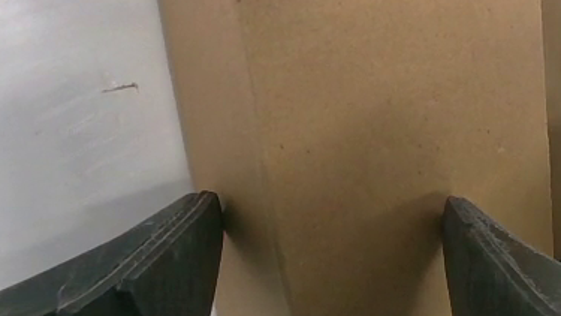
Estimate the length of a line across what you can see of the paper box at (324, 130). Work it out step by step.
Physical size ≈ 10.5 cm
Edges: (184, 136), (548, 121)
Apparent size = √((548 − 184)² + (136 − 121)²) = 364 px
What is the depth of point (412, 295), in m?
0.152
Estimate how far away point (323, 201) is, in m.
0.133
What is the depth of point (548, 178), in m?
0.178
